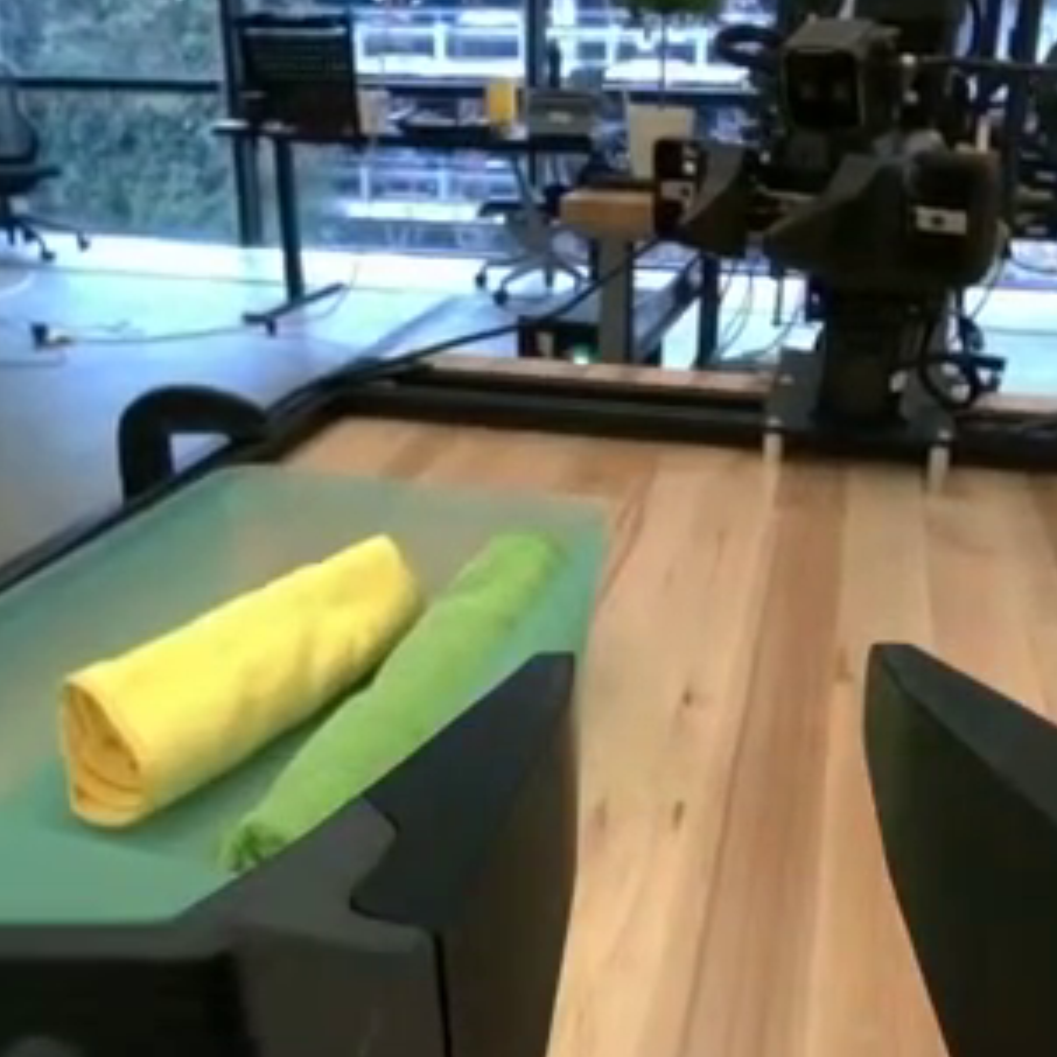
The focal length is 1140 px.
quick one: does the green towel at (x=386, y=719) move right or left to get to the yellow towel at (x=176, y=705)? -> left
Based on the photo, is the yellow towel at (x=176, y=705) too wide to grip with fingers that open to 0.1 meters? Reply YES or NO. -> NO
